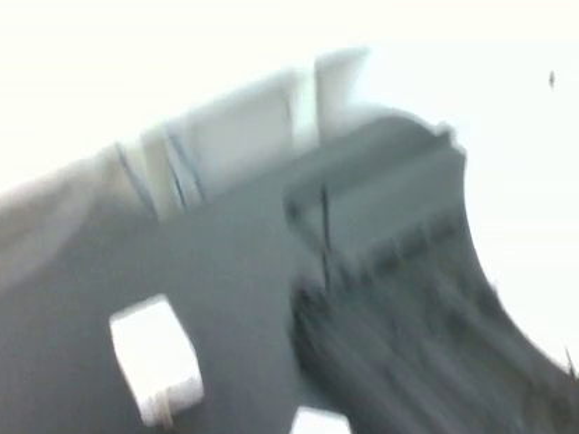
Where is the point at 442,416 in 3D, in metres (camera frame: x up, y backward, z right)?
(-0.136, -0.580, 0.104)

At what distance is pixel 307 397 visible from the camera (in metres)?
0.616

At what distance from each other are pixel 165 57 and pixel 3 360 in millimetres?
346

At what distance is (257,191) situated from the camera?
2.587 ft

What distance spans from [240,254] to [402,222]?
14.8 cm

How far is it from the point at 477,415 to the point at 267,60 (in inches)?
17.74

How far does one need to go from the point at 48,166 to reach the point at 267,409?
0.312m

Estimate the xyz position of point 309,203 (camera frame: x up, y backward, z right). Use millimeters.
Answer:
(13, -775, 18)

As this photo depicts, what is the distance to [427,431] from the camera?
0.571 meters

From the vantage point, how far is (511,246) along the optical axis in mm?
629

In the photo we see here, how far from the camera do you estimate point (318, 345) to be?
63.4 cm

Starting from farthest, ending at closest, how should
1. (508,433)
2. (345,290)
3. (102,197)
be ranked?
1. (102,197)
2. (345,290)
3. (508,433)

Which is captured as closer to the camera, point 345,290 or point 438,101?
point 345,290

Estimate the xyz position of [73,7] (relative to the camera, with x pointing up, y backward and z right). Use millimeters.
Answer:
(229, -929, -236)

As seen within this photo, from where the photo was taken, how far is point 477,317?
64.3 centimetres

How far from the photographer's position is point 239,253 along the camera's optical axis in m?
0.728

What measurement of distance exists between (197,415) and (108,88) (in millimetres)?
353

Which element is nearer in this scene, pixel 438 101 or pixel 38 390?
pixel 38 390

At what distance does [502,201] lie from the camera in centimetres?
61.9

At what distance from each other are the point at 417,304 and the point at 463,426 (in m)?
0.110

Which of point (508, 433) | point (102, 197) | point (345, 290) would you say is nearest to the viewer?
point (508, 433)

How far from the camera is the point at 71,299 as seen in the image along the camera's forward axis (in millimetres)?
694

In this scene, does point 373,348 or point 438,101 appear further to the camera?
point 438,101
